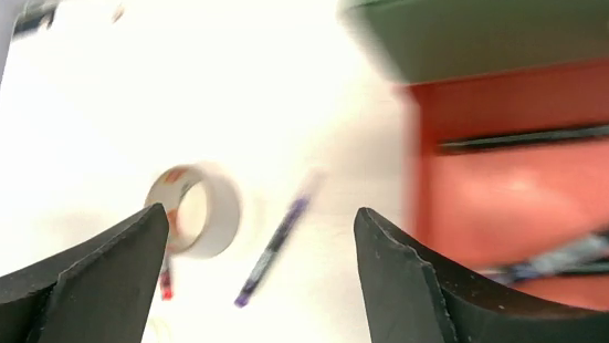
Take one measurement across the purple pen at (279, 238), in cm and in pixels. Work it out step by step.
Real span ~ 14.0 cm
Edges: (238, 306), (318, 174)
Span in pixels = sqrt((318 - 238)**2 + (306 - 174)**2) = 154 px
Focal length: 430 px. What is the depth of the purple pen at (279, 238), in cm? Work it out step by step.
Depth = focal length * real span / span in pixels = 430 * 14.0 / 154 = 39.1 cm
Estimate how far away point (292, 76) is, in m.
0.42
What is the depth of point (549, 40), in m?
0.15
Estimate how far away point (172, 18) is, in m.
0.53
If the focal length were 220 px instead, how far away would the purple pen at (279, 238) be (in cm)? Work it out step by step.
Depth = focal length * real span / span in pixels = 220 * 14.0 / 154 = 20.0 cm
